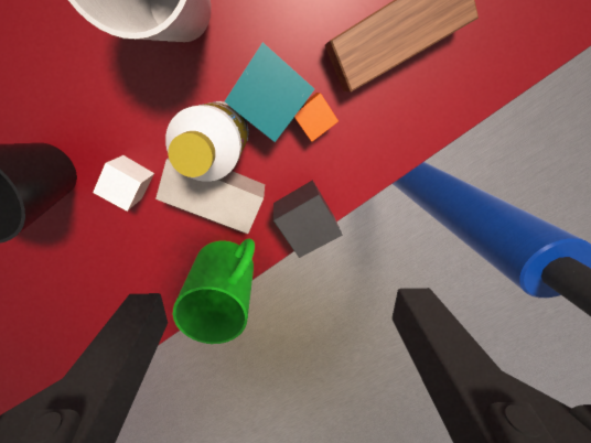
The bottle seen at <206, 144> and the block seen at <269, 93> differ in depth, and the closer of them is the bottle.
The nearer to the camera, of the cube seen at <305, 219> and the spot at <465, 143>, is the cube seen at <305, 219>.
The depth of the mug seen at <215, 306> is 355 mm.
The cube seen at <305, 219> and the mug seen at <215, 306> sit about 166 mm from each other.
The segment joining the spot at <250, 403> and the bottle seen at <206, 144> has a length of 2207 mm.
